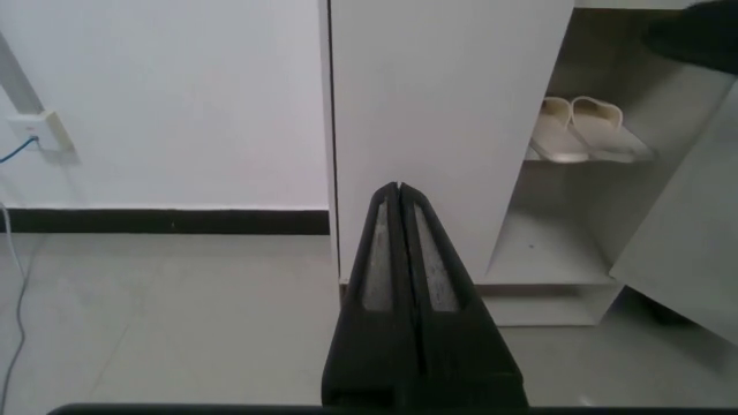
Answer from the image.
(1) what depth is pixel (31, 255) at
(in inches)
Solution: About 32.0 inches from the camera.
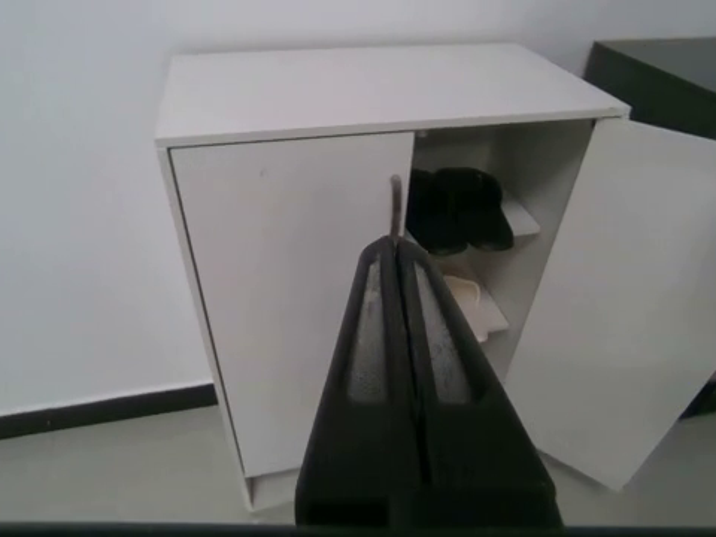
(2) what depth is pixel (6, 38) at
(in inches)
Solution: About 22.5 inches from the camera.
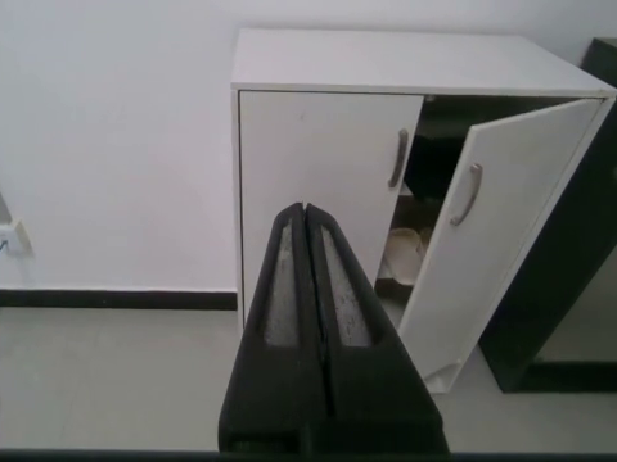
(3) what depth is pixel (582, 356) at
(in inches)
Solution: About 37.7 inches from the camera.
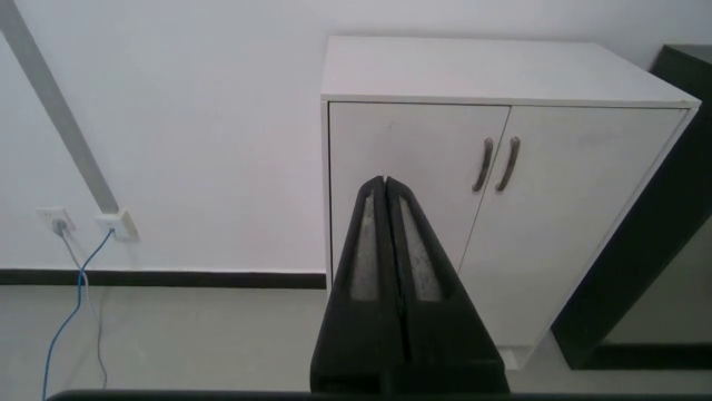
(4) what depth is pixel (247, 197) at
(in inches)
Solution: About 34.5 inches from the camera.
